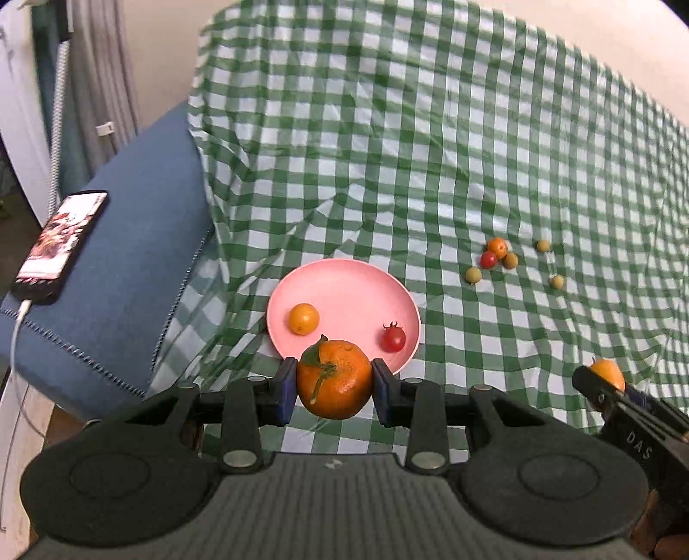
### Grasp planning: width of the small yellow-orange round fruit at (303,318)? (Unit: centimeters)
I'd say 4.0 cm.

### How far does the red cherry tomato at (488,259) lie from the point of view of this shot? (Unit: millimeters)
It's 512 mm away.

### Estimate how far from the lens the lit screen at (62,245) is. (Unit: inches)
Close to 9.4 in.

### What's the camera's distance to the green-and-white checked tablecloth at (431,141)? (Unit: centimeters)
57.8 cm or so.

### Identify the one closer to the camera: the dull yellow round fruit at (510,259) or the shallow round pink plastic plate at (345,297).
The shallow round pink plastic plate is nearer the lens.

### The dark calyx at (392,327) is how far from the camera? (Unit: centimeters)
40.3 cm, roughly.

